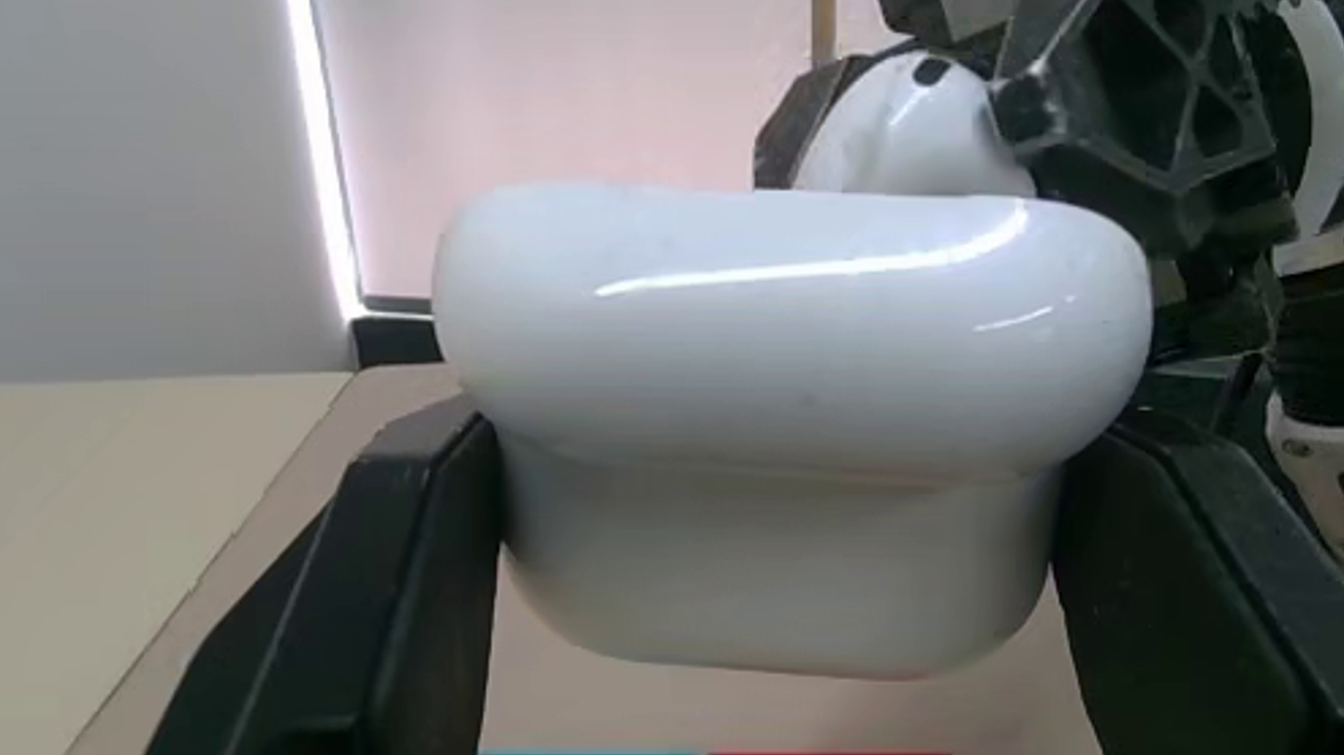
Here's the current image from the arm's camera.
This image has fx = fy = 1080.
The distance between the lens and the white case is 8 centimetres.
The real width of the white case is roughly 5 centimetres.
